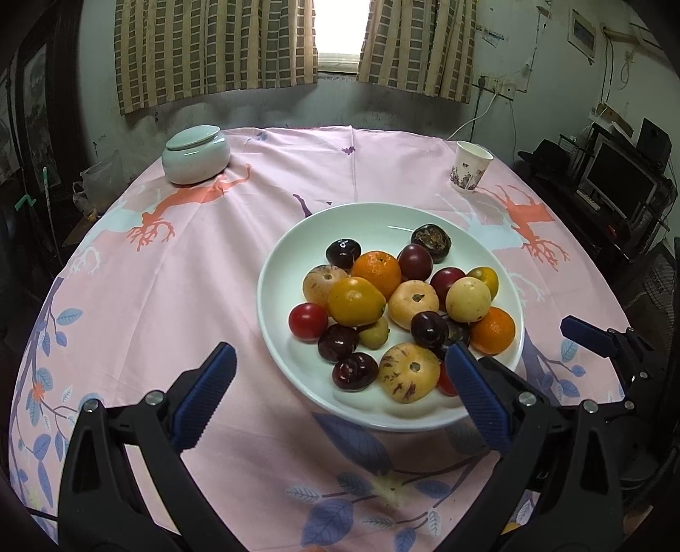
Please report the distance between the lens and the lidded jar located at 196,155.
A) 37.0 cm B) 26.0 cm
A
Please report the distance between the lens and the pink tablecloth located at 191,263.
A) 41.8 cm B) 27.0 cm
B
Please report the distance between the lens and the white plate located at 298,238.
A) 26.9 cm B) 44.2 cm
A
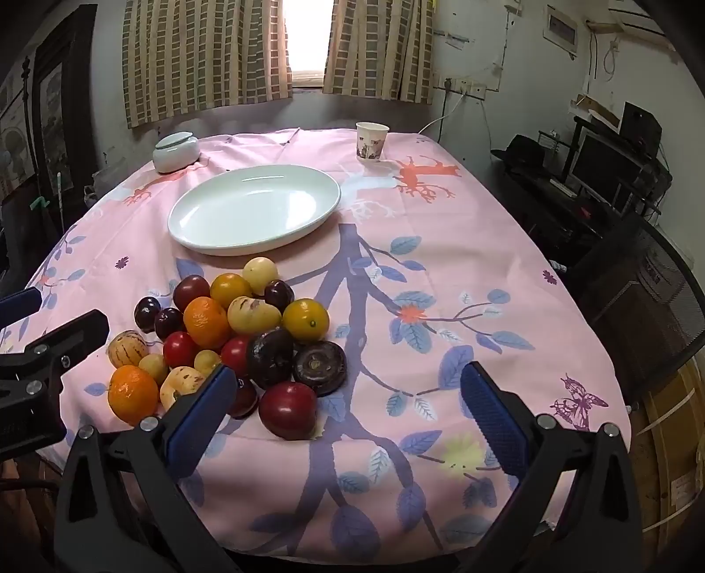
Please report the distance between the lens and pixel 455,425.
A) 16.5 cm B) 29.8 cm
A
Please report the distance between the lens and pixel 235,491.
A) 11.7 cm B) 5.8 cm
A
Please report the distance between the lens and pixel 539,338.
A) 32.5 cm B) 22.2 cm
B
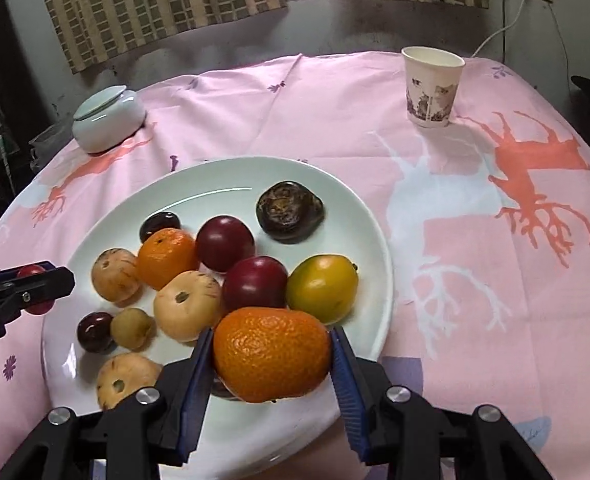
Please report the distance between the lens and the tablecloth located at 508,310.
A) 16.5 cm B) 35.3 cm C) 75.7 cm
A
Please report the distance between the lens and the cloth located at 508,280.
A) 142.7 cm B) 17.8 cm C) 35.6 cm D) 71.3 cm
B
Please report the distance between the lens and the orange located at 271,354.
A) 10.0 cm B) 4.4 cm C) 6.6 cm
A
